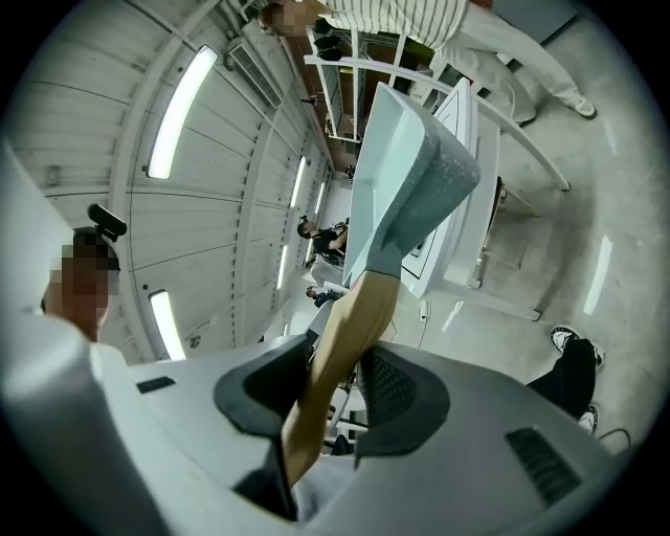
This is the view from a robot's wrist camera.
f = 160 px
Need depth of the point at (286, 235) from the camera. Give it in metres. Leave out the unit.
4.52
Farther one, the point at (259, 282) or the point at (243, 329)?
point at (259, 282)
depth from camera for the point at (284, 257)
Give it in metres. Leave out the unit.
3.89
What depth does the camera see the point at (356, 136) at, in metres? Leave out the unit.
2.77
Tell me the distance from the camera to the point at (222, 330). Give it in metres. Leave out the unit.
2.69
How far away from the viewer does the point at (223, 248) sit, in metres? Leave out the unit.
2.30
